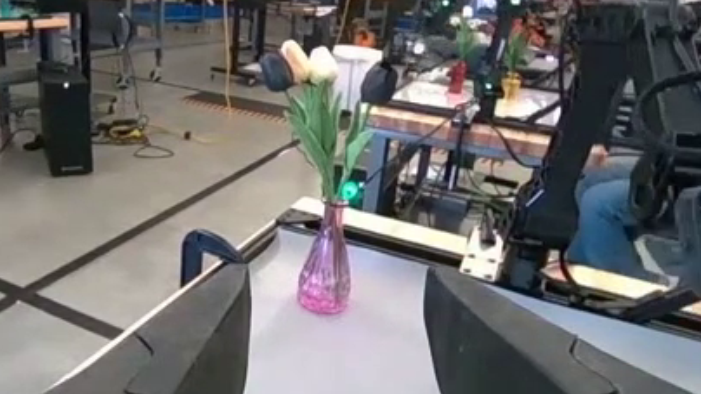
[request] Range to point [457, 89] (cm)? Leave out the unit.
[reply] 224.8
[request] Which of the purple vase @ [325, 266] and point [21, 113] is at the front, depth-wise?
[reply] purple vase @ [325, 266]
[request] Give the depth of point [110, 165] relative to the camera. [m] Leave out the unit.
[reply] 3.493
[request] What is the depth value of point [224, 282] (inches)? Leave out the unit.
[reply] 3.6
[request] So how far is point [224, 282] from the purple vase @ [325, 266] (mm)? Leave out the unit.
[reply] 623
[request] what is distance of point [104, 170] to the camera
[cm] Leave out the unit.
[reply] 341.9
